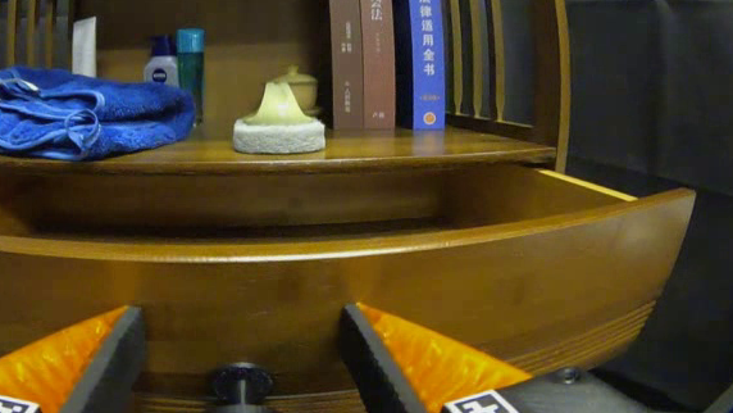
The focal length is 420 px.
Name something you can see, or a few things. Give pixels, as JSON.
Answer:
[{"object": "knob", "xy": [241, 385]}]

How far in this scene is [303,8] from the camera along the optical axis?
546mm

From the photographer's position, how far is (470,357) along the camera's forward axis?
11.5 cm

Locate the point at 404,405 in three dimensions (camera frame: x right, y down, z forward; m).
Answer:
(0.013, 0.055, 0.092)

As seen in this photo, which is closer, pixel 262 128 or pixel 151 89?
pixel 262 128

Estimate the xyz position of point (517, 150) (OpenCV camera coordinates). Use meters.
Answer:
(0.124, -0.045, 0.323)

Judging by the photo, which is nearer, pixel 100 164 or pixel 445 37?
pixel 100 164

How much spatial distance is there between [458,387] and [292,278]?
0.245 feet

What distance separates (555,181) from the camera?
0.31 meters

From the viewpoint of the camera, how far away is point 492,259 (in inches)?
6.75

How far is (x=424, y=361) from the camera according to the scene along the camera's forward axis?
4.57 inches

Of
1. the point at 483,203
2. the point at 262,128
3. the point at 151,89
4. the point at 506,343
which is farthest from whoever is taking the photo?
the point at 483,203

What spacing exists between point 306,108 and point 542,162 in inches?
12.02

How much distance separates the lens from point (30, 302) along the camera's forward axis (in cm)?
12.2

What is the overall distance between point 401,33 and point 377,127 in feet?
0.41

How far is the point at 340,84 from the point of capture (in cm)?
44.2

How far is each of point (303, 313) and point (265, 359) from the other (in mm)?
28

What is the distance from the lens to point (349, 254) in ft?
0.50
